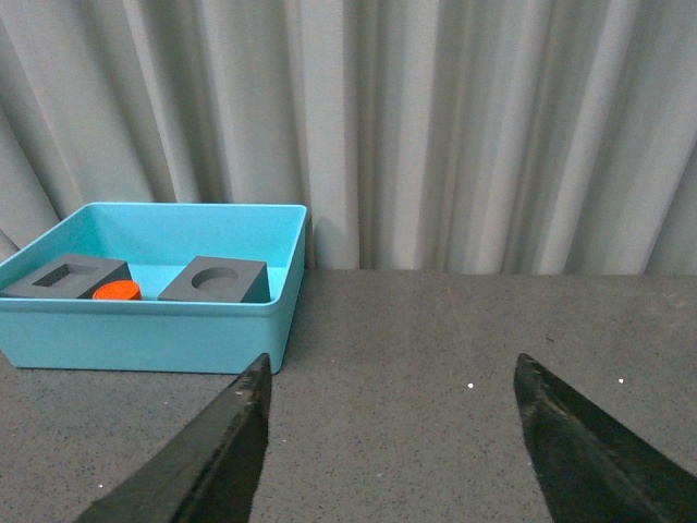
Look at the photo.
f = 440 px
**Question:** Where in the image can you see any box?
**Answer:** [143, 339]

